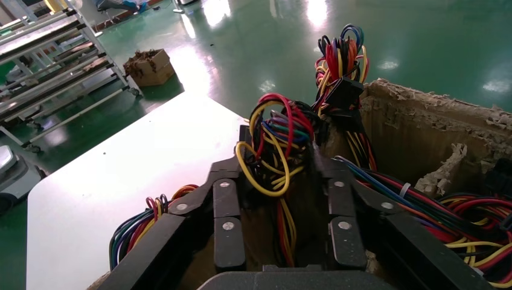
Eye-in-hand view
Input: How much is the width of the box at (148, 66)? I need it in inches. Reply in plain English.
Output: From the image, the width of the box at (148, 66) is estimated at 17.4 in.
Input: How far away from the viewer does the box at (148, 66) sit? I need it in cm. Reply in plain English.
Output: The box at (148, 66) sits 248.0 cm from the camera.
